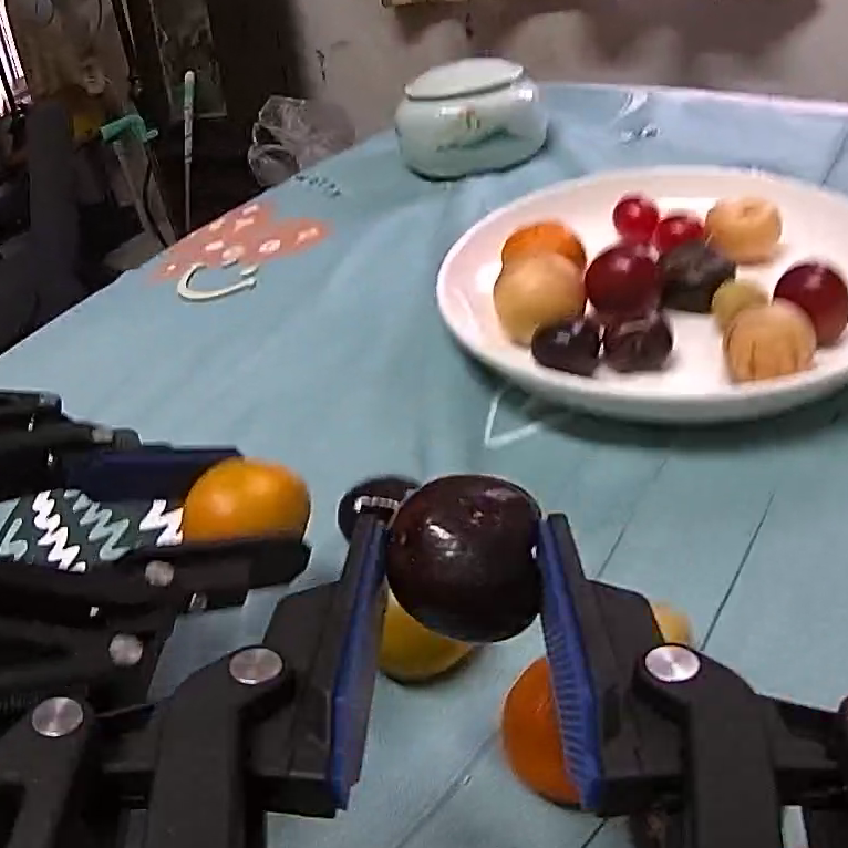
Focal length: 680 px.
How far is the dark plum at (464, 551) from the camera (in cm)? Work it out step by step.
Real size ~ 3.0 cm
Endpoints: (463, 474), (466, 643)
Apparent size = sqrt((466 - 463)**2 + (643 - 474)**2) = 169 px
Depth = focal length * real size / apparent size = 680 * 3.0 / 169 = 12.1 cm
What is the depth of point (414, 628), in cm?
18.8
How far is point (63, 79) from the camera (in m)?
2.096
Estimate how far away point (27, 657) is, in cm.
10.4
